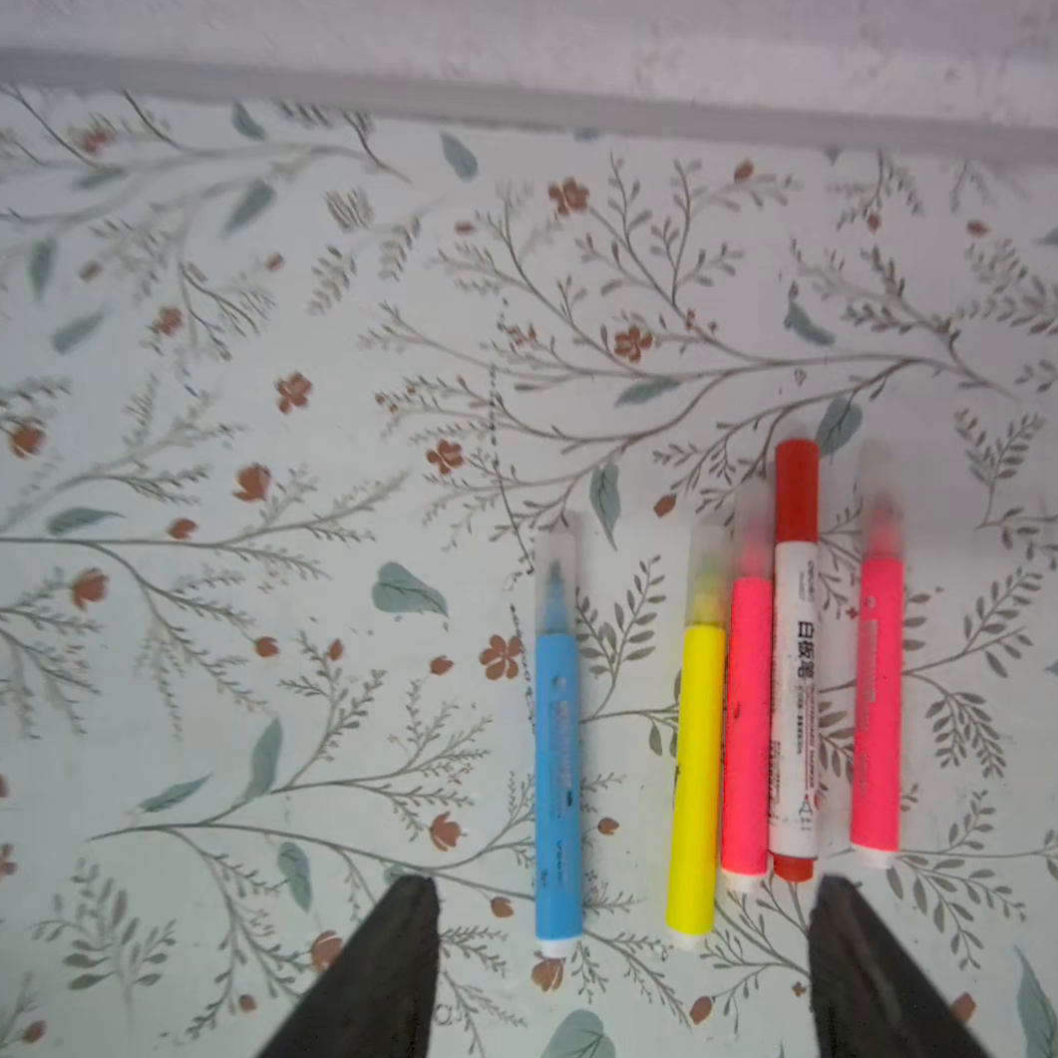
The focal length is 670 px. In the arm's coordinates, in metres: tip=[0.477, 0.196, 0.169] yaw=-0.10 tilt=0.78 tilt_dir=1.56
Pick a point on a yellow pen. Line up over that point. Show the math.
Yellow pen: at (696, 770)
Spot straight below the gripper: (651, 821)
Gap right in the image: about 0.016 m
Gap up in the image: about 0.016 m
Image right, in the arm's axes = (cos(yaw), sin(yaw)) = (cos(-0.10), sin(-0.10)) = (0.995, -0.100)
Image up, in the arm's axes = (-sin(yaw), cos(yaw)) = (0.100, 0.995)
Move = gap right * image right + gap up * image up = 0.016 * (0.995, -0.100) + 0.016 * (0.100, 0.995) = (0.018, 0.014) m
New position = tip + move = (0.477, 0.196) + (0.018, 0.014) = (0.495, 0.210) m
Length of the move = sqrt(0.018^2 + 0.014^2) = 0.023 m
Already lined up (within 0.02 m)? 0.023 >= 0.02, so no
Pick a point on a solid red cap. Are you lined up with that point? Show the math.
Solid red cap: at (796, 486)
Spot straight below the gripper: (651, 821)
Gap right in the image: about 0.056 m
Gap up in the image: about 0.110 m
Image right, in the arm's axes = (cos(yaw), sin(yaw)) = (cos(-0.10), sin(-0.10)) = (0.995, -0.100)
Image up, in the arm's axes = (-sin(yaw), cos(yaw)) = (0.100, 0.995)
Move = gap right * image right + gap up * image up = 0.056 * (0.995, -0.100) + 0.110 * (0.100, 0.995) = (0.067, 0.104) m
New position = tip + move = (0.477, 0.196) + (0.067, 0.104) = (0.544, 0.300) m
Length of the move = sqrt(0.067^2 + 0.104^2) = 0.124 m
Lined up (within 0.02 m)? 0.124 >= 0.02, so no
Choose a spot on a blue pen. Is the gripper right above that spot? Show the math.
Blue pen: at (558, 760)
Spot straight below the gripper: (651, 821)
Gap right in the image: about -0.032 m
Gap up in the image: about 0.019 m
Image right, in the arm's axes = (cos(yaw), sin(yaw)) = (cos(-0.10), sin(-0.10)) = (0.995, -0.100)
Image up, in the arm's axes = (-sin(yaw), cos(yaw)) = (0.100, 0.995)
Move = gap right * image right + gap up * image up = -0.032 * (0.995, -0.100) + 0.019 * (0.100, 0.995) = (-0.030, 0.022) m
New position = tip + move = (0.477, 0.196) + (-0.030, 0.022) = (0.447, 0.218) m
Length of the move = sqrt((-0.030)^2 + 0.022^2) = 0.037 m
Lined up (within 0.02 m)? 0.037 >= 0.02, so no
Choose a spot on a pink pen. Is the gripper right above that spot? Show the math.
Pink pen: at (746, 717)
Spot straight below the gripper: (651, 821)
Gap right in the image: about 0.034 m
Gap up in the image: about 0.032 m
Image right, in the arm's axes = (cos(yaw), sin(yaw)) = (cos(-0.10), sin(-0.10)) = (0.995, -0.100)
Image up, in the arm's axes = (-sin(yaw), cos(yaw)) = (0.100, 0.995)
Move = gap right * image right + gap up * image up = 0.034 * (0.995, -0.100) + 0.032 * (0.100, 0.995) = (0.037, 0.028) m
New position = tip + move = (0.477, 0.196) + (0.037, 0.028) = (0.514, 0.224) m
Length of the move = sqrt(0.037^2 + 0.028^2) = 0.046 m
Lined up (within 0.02 m)? 0.046 >= 0.02, so no
